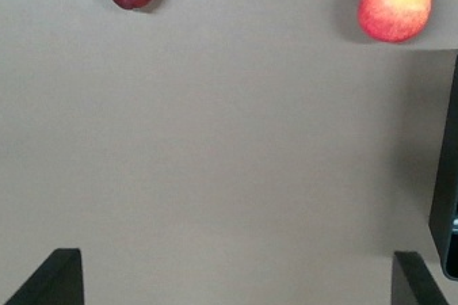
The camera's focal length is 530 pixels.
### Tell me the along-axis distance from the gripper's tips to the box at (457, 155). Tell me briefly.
That'd be 383 mm.

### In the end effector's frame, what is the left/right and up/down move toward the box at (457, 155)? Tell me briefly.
Move the gripper 206 mm right and 50 mm down.

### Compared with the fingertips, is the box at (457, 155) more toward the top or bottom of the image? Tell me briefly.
The box at (457, 155) is nearer the top of the image than the fingertips.

